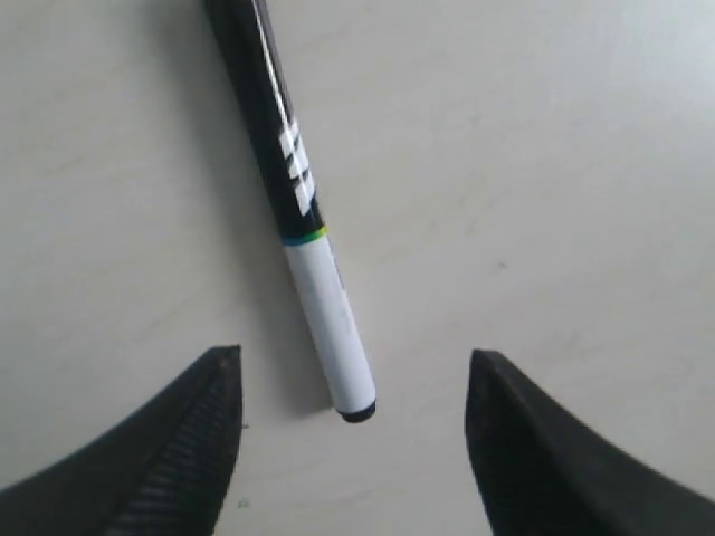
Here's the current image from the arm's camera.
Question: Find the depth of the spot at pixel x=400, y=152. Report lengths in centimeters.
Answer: The spot at pixel x=400, y=152 sits about 18.2 cm away.

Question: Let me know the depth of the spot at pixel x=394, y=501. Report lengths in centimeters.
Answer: Somewhere near 22.0 cm.

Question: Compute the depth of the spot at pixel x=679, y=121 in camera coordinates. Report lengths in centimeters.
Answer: I'd say 21.4 cm.

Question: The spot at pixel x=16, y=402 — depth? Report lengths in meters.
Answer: Looks like 0.165 m.

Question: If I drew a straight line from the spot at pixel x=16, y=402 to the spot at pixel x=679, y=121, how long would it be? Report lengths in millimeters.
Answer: About 249 mm.

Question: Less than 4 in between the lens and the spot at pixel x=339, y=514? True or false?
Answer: False

